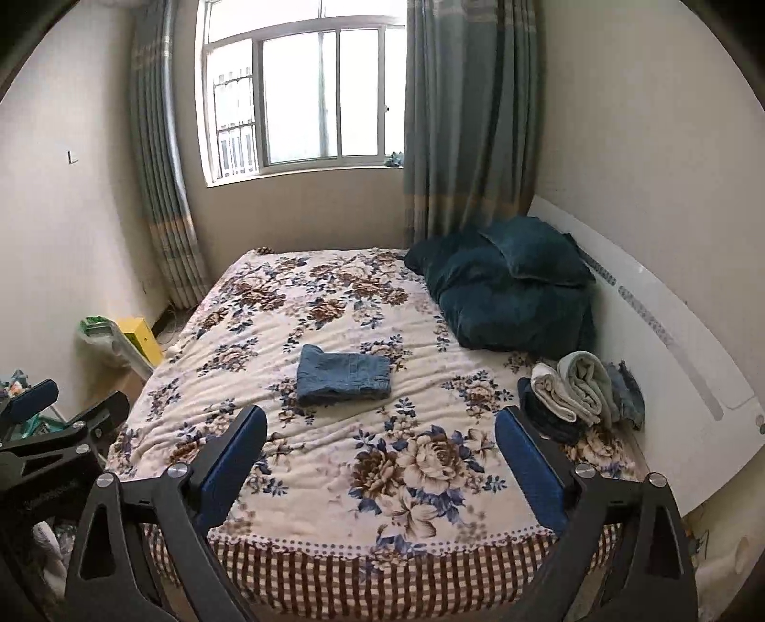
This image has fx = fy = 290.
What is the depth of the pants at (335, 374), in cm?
94.5
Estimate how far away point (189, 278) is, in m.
1.908
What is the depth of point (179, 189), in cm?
149.7
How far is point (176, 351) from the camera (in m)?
1.049
